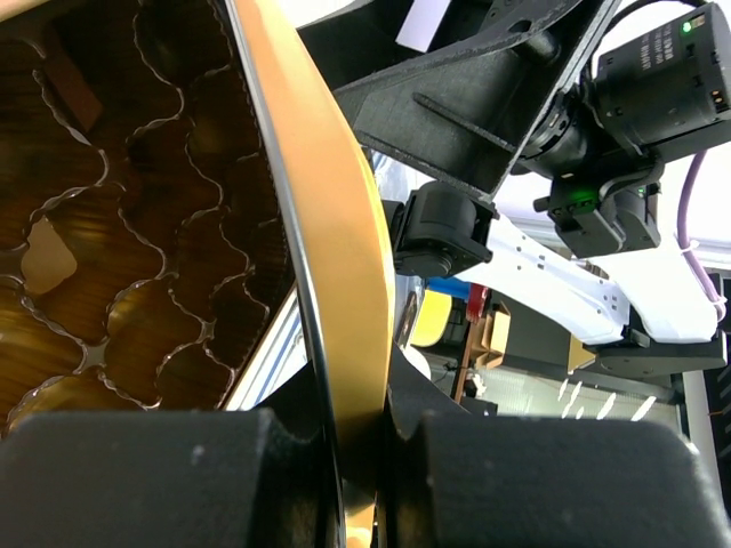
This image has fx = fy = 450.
**Report the depth value at the spot at pixel (446, 178). Reply in plain English.**
Approximately 7.4 inches.

**Please tell me the depth of the spot at pixel (110, 448) as seen from the camera. Reply in plain English.**
1.3 inches, roughly.

**I need to know: is the spot at pixel (655, 329) nearer the camera than the spot at pixel (529, 367) is?**
yes

**Say the depth of the spot at pixel (627, 177). Reply in plain English.**
That's 10.9 inches.

**If you measured from the camera, would the spot at pixel (549, 174) or the spot at pixel (599, 38) be closer? Reply in plain English.**
The spot at pixel (599, 38) is closer.

**Work out how far the spot at pixel (599, 38) is from the spot at pixel (655, 329). Reply in plain English.**
Somewhere around 13.8 inches.

